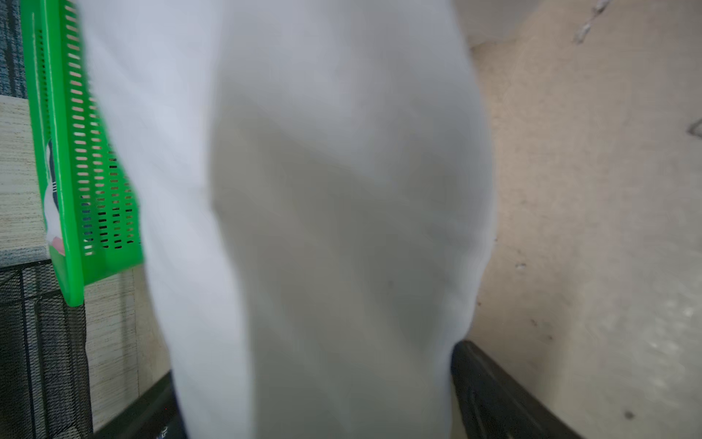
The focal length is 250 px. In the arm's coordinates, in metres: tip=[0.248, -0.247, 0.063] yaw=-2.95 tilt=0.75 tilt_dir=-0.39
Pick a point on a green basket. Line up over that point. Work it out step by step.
Green basket: pixel (96, 198)
Going straight down, the gripper lands at: (401, 303)
Error right in the image ≈ -0.298 m
Error up in the image ≈ 0.053 m
Image right, in the arm's axes = (cos(yaw), sin(yaw)) = (cos(-2.95), sin(-2.95)) = (-0.982, -0.190)
Image up, in the arm's axes = (-sin(yaw), cos(yaw)) = (0.190, -0.982)
Move = error right · image right + error up · image up = -0.298 · (-0.982, -0.190) + 0.053 · (0.190, -0.982) = (0.303, 0.005) m
New position = tip + move = (0.248, -0.247) + (0.303, 0.005) = (0.551, -0.242) m
Distance to move = √(0.303² + 0.005²) = 0.303 m
Lined up before moving (within 0.02 m)? 0.303 ≥ 0.02, so no
